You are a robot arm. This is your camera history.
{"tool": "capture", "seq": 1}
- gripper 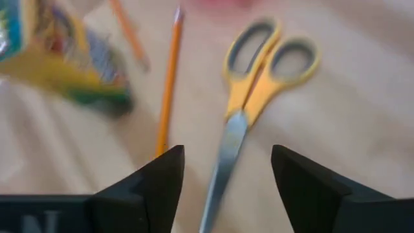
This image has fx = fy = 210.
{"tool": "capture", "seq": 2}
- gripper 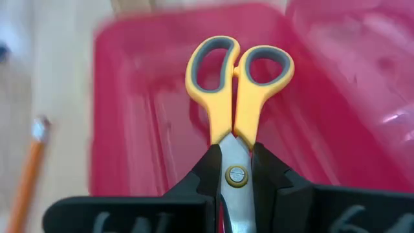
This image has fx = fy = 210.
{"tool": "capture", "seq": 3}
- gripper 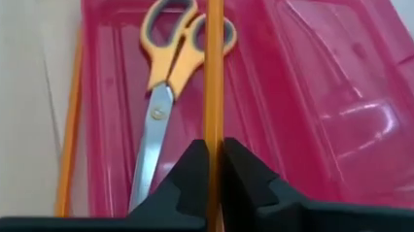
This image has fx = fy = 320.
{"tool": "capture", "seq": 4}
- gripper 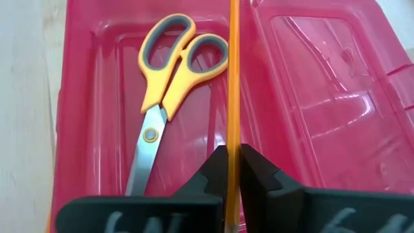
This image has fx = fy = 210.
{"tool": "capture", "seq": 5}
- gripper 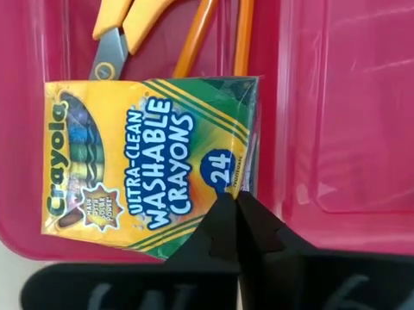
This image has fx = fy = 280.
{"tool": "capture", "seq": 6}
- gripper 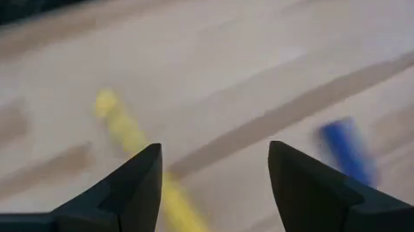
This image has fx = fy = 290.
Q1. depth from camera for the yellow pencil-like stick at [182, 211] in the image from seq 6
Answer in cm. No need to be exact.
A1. The distance from the camera to the yellow pencil-like stick at [182, 211] in the image from seq 6 comes out to 17 centimeters.

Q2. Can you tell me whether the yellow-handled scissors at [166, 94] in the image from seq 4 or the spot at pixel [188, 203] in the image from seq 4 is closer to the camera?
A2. From the camera's viewpoint, the closer of the yellow-handled scissors at [166, 94] in the image from seq 4 and the spot at pixel [188, 203] in the image from seq 4 is the spot at pixel [188, 203] in the image from seq 4.

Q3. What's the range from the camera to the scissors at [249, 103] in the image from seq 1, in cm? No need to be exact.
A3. The depth of the scissors at [249, 103] in the image from seq 1 is 19 centimeters.

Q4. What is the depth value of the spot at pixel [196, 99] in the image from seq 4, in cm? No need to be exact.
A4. The spot at pixel [196, 99] in the image from seq 4 sits 18 centimeters from the camera.

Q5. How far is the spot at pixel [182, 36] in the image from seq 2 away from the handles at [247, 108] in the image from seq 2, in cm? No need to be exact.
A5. The actual distance between the spot at pixel [182, 36] in the image from seq 2 and the handles at [247, 108] in the image from seq 2 is close to 10 centimeters.

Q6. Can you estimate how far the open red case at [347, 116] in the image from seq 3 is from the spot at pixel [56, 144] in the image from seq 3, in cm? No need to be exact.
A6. The distance from the spot at pixel [56, 144] in the image from seq 3 to the open red case at [347, 116] in the image from seq 3 is 24 centimeters.

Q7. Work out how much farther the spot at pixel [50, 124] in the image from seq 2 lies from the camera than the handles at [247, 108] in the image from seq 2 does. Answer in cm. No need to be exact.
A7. With the handles at [247, 108] in the image from seq 2 set to zero depth, the spot at pixel [50, 124] in the image from seq 2 sits at 6 centimeters.

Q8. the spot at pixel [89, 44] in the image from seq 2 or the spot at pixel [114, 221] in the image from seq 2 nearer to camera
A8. Between the spot at pixel [89, 44] in the image from seq 2 and the spot at pixel [114, 221] in the image from seq 2, the one that comes first in depth is the spot at pixel [114, 221] in the image from seq 2.

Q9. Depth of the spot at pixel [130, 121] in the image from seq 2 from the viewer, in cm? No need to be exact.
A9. Measured from the camera, the spot at pixel [130, 121] in the image from seq 2 is 16 centimeters away.

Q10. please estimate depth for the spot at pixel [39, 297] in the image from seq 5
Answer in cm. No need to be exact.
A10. Measured from the camera, the spot at pixel [39, 297] in the image from seq 5 is 4 centimeters away.

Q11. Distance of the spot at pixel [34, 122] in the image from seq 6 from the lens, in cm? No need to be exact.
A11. From where the picture was taken, the spot at pixel [34, 122] in the image from seq 6 is about 17 centimeters away.

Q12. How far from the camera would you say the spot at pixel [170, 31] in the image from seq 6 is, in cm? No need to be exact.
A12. From the lens, the spot at pixel [170, 31] in the image from seq 6 is about 21 centimeters away.

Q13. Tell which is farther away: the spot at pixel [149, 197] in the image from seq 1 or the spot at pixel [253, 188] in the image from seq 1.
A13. Of the spot at pixel [149, 197] in the image from seq 1 and the spot at pixel [253, 188] in the image from seq 1, the camera is farther from the spot at pixel [253, 188] in the image from seq 1.

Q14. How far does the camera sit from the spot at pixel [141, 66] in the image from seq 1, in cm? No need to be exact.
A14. The depth of the spot at pixel [141, 66] in the image from seq 1 is 24 centimeters.

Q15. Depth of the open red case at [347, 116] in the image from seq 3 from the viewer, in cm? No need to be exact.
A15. From where the picture was taken, the open red case at [347, 116] in the image from seq 3 is about 30 centimeters away.

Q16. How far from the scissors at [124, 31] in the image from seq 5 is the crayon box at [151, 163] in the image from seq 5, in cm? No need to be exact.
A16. The Euclidean distance from the crayon box at [151, 163] in the image from seq 5 to the scissors at [124, 31] in the image from seq 5 measures 8 centimeters.

